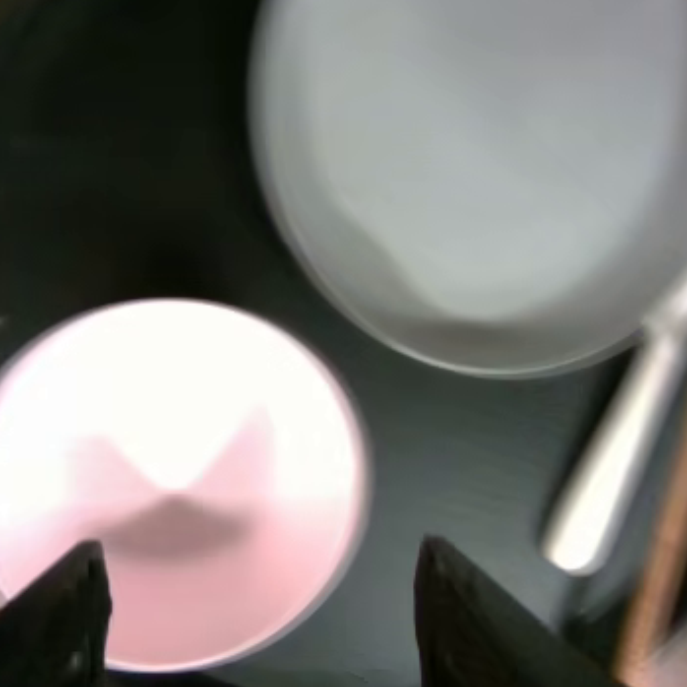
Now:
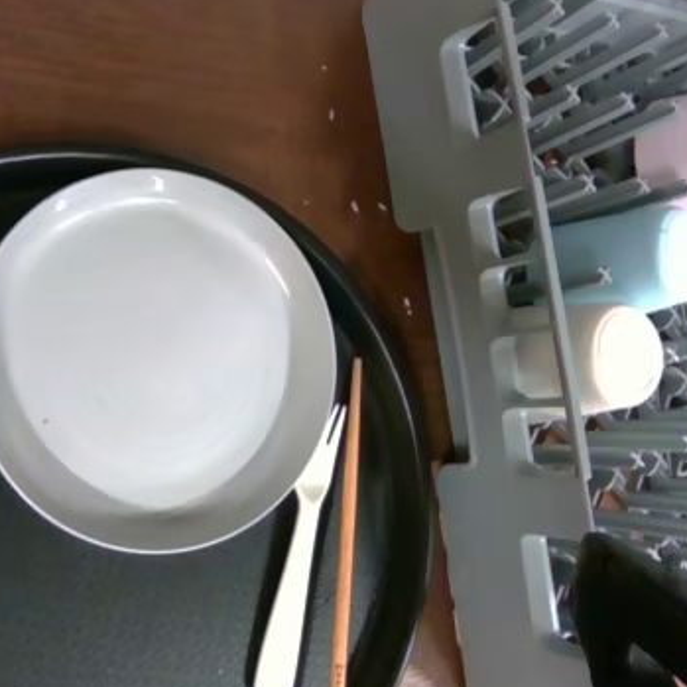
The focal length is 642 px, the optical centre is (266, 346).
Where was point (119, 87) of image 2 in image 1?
out of view
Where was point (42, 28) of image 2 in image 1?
out of view
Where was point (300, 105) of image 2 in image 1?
out of view
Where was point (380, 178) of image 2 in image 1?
out of view
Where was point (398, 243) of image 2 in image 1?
out of view
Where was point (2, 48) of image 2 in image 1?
out of view
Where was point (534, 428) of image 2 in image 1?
out of view
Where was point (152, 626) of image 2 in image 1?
[443, 461]
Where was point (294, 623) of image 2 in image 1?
[619, 485]
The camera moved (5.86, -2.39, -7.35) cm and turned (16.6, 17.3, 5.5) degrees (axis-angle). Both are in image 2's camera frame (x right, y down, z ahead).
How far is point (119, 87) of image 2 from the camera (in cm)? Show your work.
In image 1: out of view, so can't triangulate
Estimated depth: about 34.2 cm
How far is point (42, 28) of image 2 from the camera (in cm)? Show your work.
In image 1: out of view, so can't triangulate
Estimated depth: about 32.7 cm
